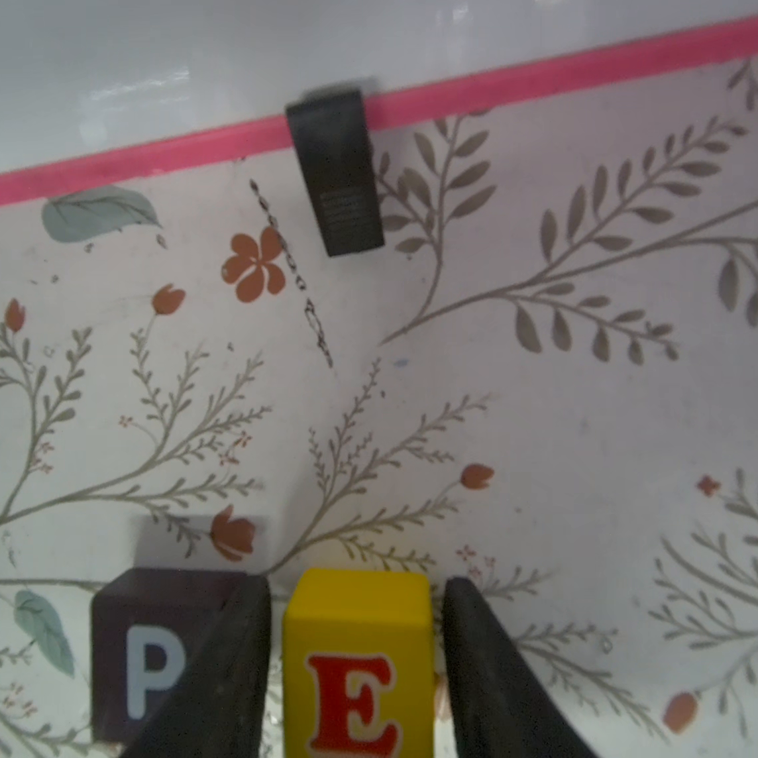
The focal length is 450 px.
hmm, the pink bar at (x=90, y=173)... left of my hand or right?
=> left
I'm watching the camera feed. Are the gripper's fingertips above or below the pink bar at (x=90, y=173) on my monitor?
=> below
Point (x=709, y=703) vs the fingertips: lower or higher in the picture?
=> lower
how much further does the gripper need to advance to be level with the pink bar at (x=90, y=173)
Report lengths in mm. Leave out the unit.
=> 31
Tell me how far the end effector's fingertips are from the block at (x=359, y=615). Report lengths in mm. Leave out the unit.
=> 11
